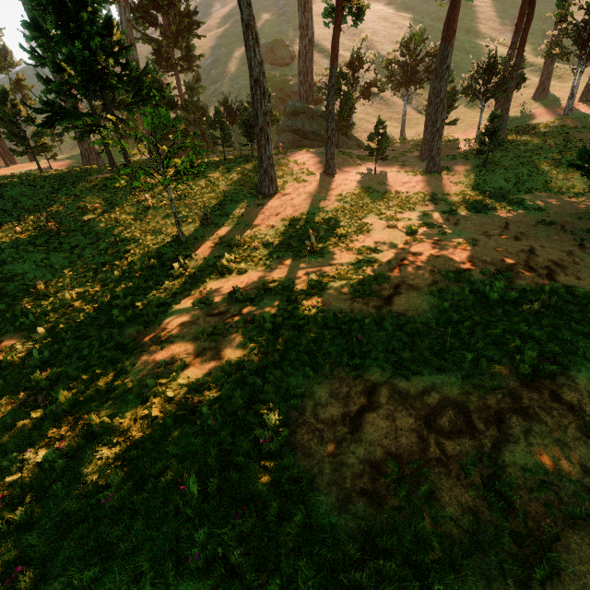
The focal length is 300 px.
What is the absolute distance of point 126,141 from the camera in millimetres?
39094

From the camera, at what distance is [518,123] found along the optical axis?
29766 millimetres

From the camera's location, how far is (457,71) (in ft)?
135

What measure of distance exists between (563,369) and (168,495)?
291 inches

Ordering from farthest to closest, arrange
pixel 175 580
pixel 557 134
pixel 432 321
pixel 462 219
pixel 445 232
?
pixel 557 134 → pixel 462 219 → pixel 445 232 → pixel 432 321 → pixel 175 580

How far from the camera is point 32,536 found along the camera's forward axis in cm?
427

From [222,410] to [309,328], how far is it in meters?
2.91

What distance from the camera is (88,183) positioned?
18.3 metres

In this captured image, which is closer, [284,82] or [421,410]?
[421,410]

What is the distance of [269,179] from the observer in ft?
57.1

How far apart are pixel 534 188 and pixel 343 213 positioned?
13.9 m

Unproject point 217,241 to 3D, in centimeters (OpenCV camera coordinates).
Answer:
(-363, -252, 1377)

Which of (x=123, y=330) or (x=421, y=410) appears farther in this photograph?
(x=123, y=330)

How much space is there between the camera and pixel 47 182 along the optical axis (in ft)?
63.1

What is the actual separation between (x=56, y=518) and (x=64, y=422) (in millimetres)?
2040

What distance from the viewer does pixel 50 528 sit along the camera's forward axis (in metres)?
4.38

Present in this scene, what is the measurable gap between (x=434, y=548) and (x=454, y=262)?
8.51 meters

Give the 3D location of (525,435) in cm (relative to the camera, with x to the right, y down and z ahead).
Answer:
(370, 225, 472)

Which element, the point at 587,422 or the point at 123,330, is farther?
the point at 123,330

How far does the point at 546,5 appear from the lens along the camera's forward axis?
171 feet

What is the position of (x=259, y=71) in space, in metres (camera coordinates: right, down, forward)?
(-1.77, -11.13, 14.69)

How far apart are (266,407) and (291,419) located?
1.75 ft

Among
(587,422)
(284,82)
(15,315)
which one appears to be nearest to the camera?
(587,422)
